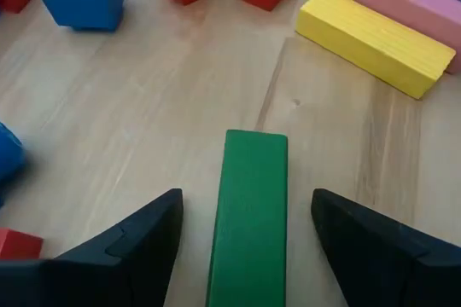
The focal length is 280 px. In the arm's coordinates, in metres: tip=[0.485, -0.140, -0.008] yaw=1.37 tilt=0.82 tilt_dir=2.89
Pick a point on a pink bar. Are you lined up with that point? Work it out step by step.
Pink bar: at (446, 20)
Going straight down, the gripper lands at: (245, 204)
Error right in the picture ≈ 0.091 m
Error up in the picture ≈ 0.079 m
Picture right, in the arm's axes = (cos(yaw), sin(yaw)) = (cos(1.37), sin(1.37)) = (0.199, 0.980)
Picture up, in the arm's axes = (-sin(yaw), cos(yaw)) = (-0.980, 0.199)
Move = error right × picture right + error up × picture up = 0.091 × (0.199, 0.980) + 0.079 × (-0.980, 0.199) = (-0.059, 0.105) m
New position = tip + move = (0.485, -0.140) + (-0.059, 0.105) = (0.426, -0.035) m
Distance to move = √((-0.059)² + 0.105²) = 0.120 m
Lined up (within 0.02 m)? 0.120 ≥ 0.02, so no
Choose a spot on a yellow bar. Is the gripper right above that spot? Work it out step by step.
Yellow bar: at (400, 55)
Going straight down, the gripper lands at: (245, 204)
Error right in the picture ≈ 0.072 m
Error up in the picture ≈ 0.066 m
Picture right, in the arm's axes = (cos(yaw), sin(yaw)) = (cos(1.37), sin(1.37)) = (0.199, 0.980)
Picture up, in the arm's axes = (-sin(yaw), cos(yaw)) = (-0.980, 0.199)
Move = error right × picture right + error up × picture up = 0.072 × (0.199, 0.980) + 0.066 × (-0.980, 0.199) = (-0.050, 0.084) m
New position = tip + move = (0.485, -0.140) + (-0.050, 0.084) = (0.435, -0.056) m
Distance to move = √((-0.050)² + 0.084²) = 0.098 m
Lined up (within 0.02 m)? 0.098 ≥ 0.02, so no
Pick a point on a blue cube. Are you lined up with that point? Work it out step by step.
Blue cube: at (78, 14)
Going straight down, the gripper lands at: (245, 204)
Error right in the picture ≈ -0.083 m
Error up in the picture ≈ 0.097 m
Picture right, in the arm's axes = (cos(yaw), sin(yaw)) = (cos(1.37), sin(1.37)) = (0.199, 0.980)
Picture up, in the arm's axes = (-sin(yaw), cos(yaw)) = (-0.980, 0.199)
Move = error right × picture right + error up × picture up = -0.083 × (0.199, 0.980) + 0.097 × (-0.980, 0.199) = (-0.112, -0.062) m
New position = tip + move = (0.485, -0.140) + (-0.112, -0.062) = (0.373, -0.202) m
Distance to move = √((-0.112)² + (-0.062)²) = 0.128 m
Lined up (within 0.02 m)? 0.128 ≥ 0.02, so no
